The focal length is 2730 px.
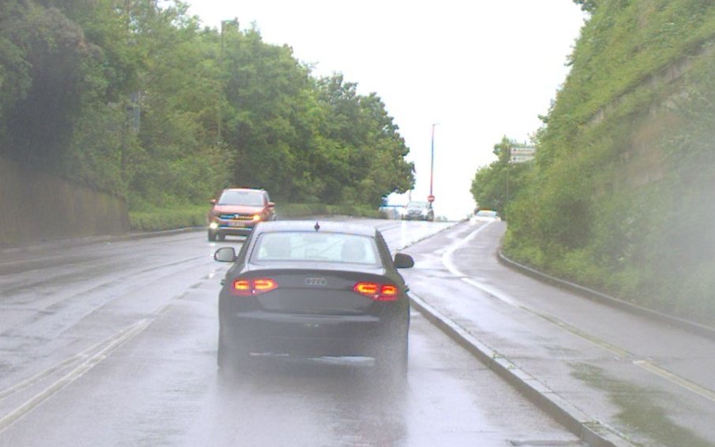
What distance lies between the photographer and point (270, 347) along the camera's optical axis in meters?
24.0

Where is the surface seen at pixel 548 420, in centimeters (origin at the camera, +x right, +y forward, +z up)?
(142, 2028, -146)

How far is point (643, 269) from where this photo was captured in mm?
40808

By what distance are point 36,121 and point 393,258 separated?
141ft

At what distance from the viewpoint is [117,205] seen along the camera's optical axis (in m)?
73.1

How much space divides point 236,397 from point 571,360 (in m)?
4.98

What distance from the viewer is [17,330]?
29594 millimetres

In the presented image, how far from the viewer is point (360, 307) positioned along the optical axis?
77.8ft

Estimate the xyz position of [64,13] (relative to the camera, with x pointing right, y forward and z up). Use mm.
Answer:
(-6134, 56939, 4351)

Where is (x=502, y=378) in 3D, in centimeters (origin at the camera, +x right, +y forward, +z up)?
(131, 2459, -139)

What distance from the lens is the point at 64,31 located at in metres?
60.2

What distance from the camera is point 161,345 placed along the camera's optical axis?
2786 centimetres

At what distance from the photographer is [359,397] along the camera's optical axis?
923 inches

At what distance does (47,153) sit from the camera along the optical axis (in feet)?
211
